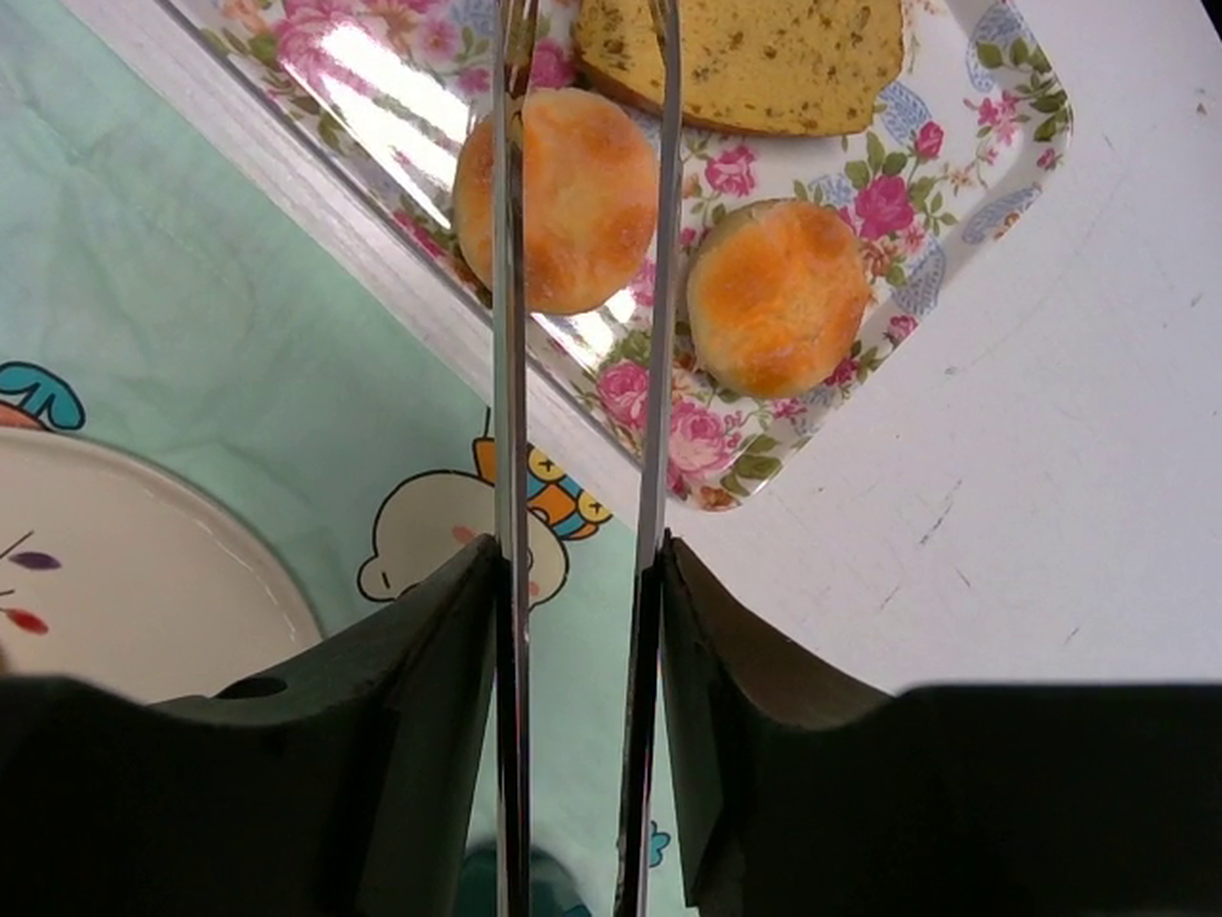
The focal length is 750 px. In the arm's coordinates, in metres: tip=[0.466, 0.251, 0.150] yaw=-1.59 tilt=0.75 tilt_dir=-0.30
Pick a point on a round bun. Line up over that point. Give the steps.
Round bun: at (778, 291)
Where the gripper would land: (505, 456)
Offset right in the image ≈ 0.085 m
Offset up in the image ≈ 0.059 m
Image right, in the arm's axes = (cos(yaw), sin(yaw)) = (cos(-1.59), sin(-1.59)) = (-0.019, -1.000)
Image up, in the arm's axes = (-sin(yaw), cos(yaw)) = (1.000, -0.019)
Move = offset right × image right + offset up × image up = 0.085 × (-0.019, -1.000) + 0.059 × (1.000, -0.019) = (0.057, -0.086) m
Goal = tip + move = (0.466, 0.251) + (0.057, -0.086) = (0.523, 0.165) m
Distance to move = √(0.057² + (-0.086)²) = 0.103 m
Lined up before moving (within 0.02 m)? 0.103 ≥ 0.02, so no
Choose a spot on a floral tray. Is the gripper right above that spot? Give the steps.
Floral tray: at (384, 81)
Where the gripper would land: (505, 456)
Offset right in the image ≈ -0.037 m
Offset up in the image ≈ 0.123 m
Image right, in the arm's axes = (cos(yaw), sin(yaw)) = (cos(-1.59), sin(-1.59)) = (-0.019, -1.000)
Image up, in the arm's axes = (-sin(yaw), cos(yaw)) = (1.000, -0.019)
Move = offset right × image right + offset up × image up = -0.037 × (-0.019, -1.000) + 0.123 × (1.000, -0.019) = (0.124, 0.035) m
Goal = tip + move = (0.466, 0.251) + (0.124, 0.035) = (0.590, 0.286) m
Distance to move = √(0.124² + 0.035²) = 0.129 m
Lined up (within 0.02 m)? 0.129 ≥ 0.02, so no
